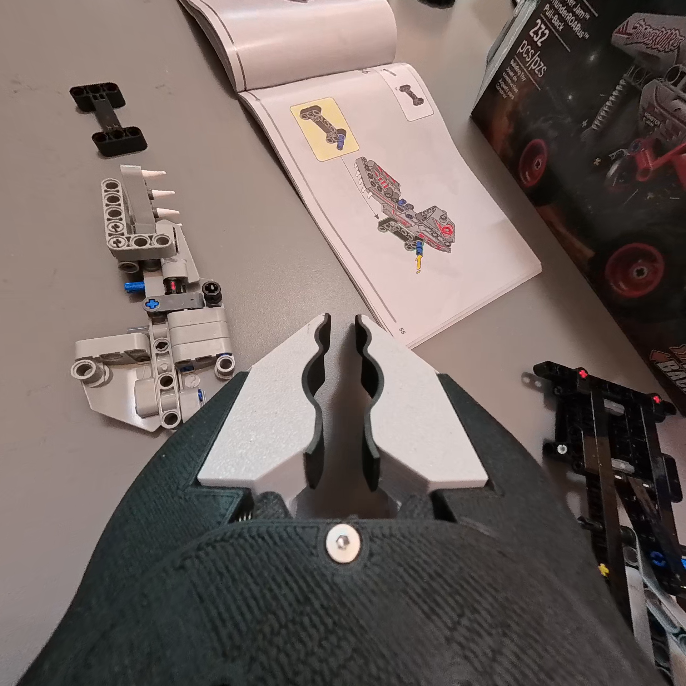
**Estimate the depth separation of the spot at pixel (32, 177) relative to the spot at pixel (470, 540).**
approximately 9.3 cm

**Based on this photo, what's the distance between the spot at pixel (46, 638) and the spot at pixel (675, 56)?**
approximately 35.0 cm

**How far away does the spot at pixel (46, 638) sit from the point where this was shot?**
approximately 10.1 cm

